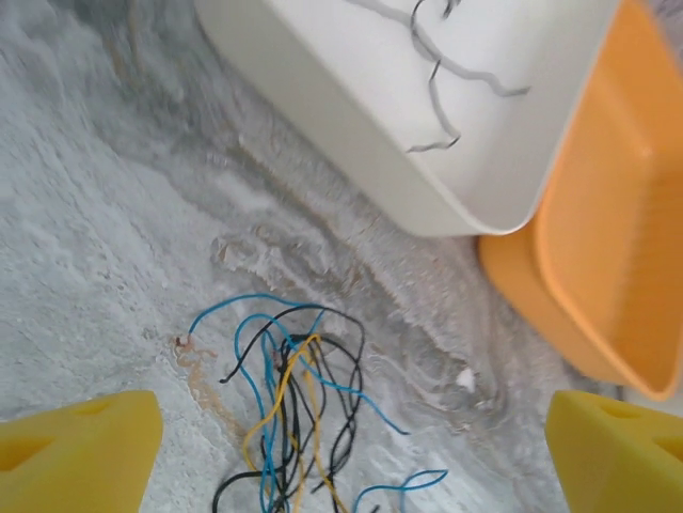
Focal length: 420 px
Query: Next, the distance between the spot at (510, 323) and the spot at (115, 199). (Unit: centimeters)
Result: Roughly 32.2 centimeters.
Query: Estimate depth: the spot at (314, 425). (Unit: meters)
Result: Estimated at 0.259 meters.
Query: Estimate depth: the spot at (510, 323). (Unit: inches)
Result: 14.7 inches from the camera.
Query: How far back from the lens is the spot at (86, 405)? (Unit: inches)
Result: The camera is 3.3 inches from the spot at (86, 405).
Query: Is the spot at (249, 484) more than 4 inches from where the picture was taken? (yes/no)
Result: yes
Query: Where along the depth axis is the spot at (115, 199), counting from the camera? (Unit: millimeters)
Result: Its depth is about 214 millimeters.
